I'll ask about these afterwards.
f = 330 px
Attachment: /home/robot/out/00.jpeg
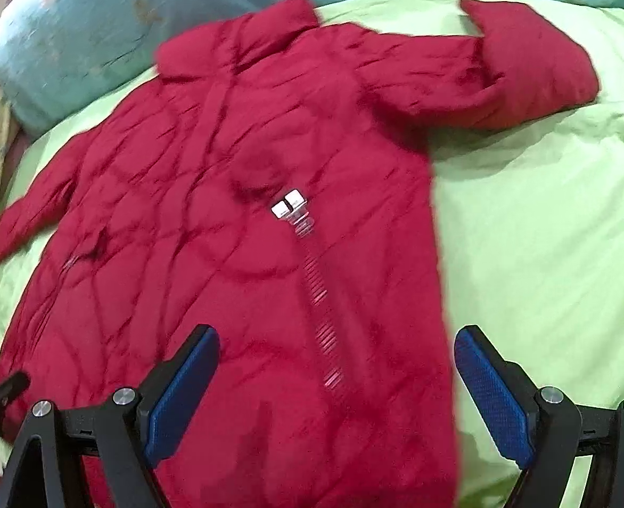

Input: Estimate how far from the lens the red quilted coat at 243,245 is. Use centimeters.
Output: Approximately 26.6cm
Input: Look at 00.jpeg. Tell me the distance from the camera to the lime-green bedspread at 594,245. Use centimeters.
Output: Approximately 17.9cm
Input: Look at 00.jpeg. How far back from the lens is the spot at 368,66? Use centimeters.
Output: Approximately 30.4cm
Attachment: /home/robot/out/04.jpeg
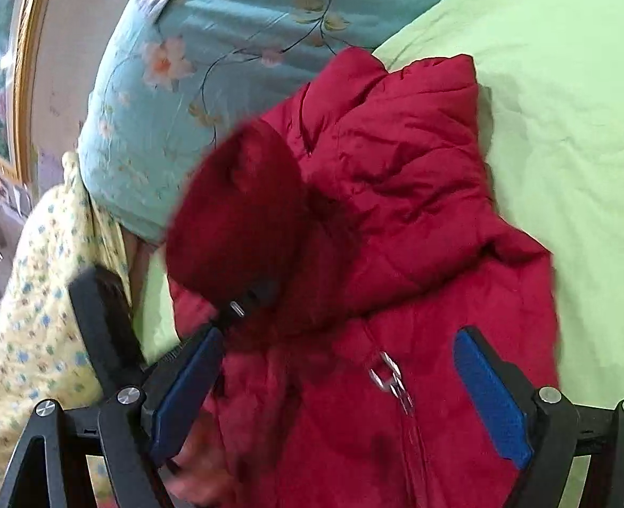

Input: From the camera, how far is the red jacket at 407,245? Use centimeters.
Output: Approximately 21.6cm
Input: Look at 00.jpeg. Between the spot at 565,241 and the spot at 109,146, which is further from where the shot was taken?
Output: The spot at 109,146
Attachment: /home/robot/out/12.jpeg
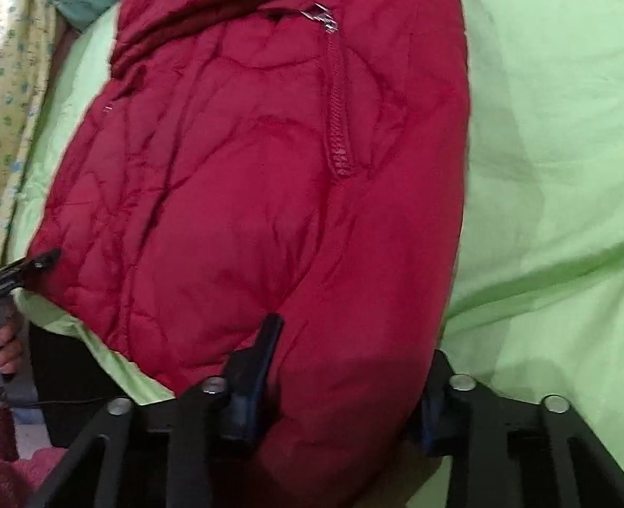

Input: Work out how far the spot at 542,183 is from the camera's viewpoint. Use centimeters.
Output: Approximately 11.9cm
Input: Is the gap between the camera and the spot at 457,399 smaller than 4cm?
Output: Nope
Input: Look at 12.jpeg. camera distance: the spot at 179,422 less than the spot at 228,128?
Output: Yep
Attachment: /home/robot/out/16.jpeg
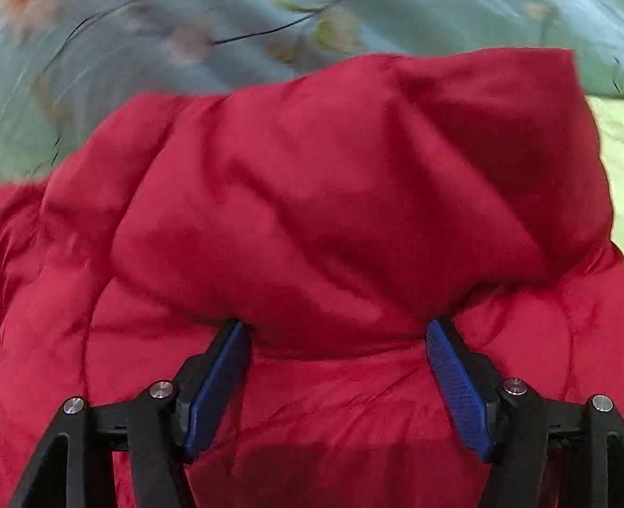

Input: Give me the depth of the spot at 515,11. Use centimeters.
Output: Approximately 13.5cm
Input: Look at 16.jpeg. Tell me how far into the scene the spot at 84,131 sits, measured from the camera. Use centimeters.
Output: Approximately 24.8cm
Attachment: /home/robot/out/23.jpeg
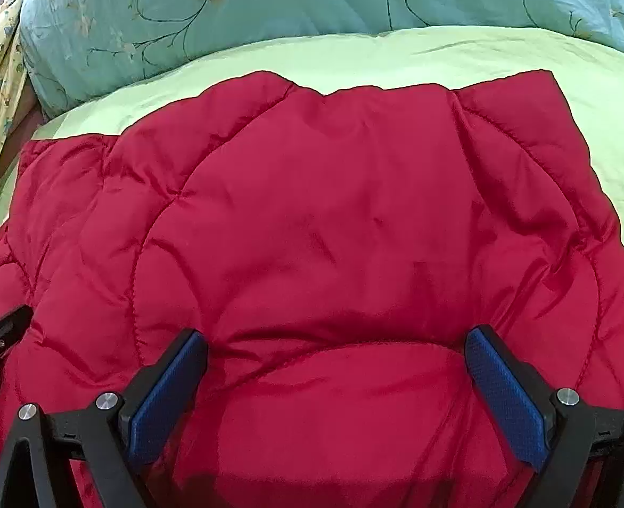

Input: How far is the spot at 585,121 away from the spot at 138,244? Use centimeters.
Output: Approximately 35.1cm
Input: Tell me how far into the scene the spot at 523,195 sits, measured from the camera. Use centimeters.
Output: Approximately 10.3cm
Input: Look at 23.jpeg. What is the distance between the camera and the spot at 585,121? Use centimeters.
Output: Approximately 20.1cm
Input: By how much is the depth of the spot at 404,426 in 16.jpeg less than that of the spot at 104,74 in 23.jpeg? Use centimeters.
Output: 36.4cm
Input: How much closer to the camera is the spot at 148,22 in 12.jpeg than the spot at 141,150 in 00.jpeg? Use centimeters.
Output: 7.7cm
